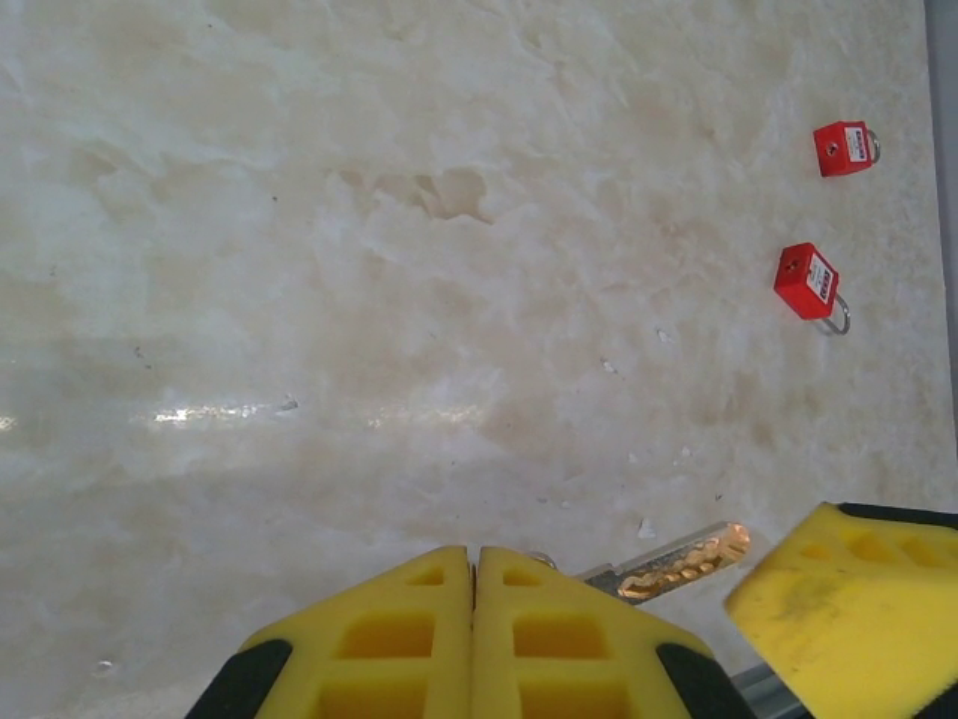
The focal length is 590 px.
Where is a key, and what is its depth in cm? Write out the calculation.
Pixel: (669, 562)
Edges: (660, 546), (675, 587)
Apparent span = sqrt((675 - 660)^2 + (587 - 546)^2) = 44 px
Actual span: about 2.7 cm
Distance from the camera = focal length * actual span / apparent span = 590 * 2.7 / 44 = 36.2 cm
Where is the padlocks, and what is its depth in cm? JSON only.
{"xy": [809, 280], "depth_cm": 41.7}
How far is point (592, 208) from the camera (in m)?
0.334
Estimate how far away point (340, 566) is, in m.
0.242
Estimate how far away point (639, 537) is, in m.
0.337
